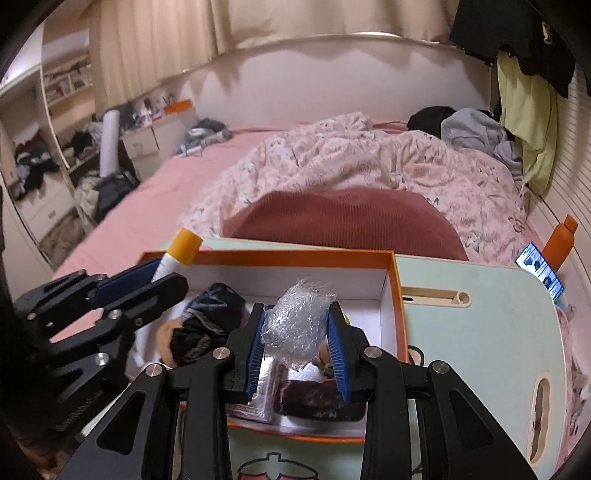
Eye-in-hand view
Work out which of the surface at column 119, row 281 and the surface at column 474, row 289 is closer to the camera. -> The closer one is the surface at column 119, row 281.
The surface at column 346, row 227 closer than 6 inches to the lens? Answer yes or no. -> no
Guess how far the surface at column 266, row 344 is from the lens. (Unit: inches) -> That's 4.0 inches.
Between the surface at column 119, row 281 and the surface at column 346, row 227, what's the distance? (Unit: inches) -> About 9.2 inches apart.
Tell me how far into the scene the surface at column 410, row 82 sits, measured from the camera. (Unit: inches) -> Roughly 32.0 inches from the viewpoint.
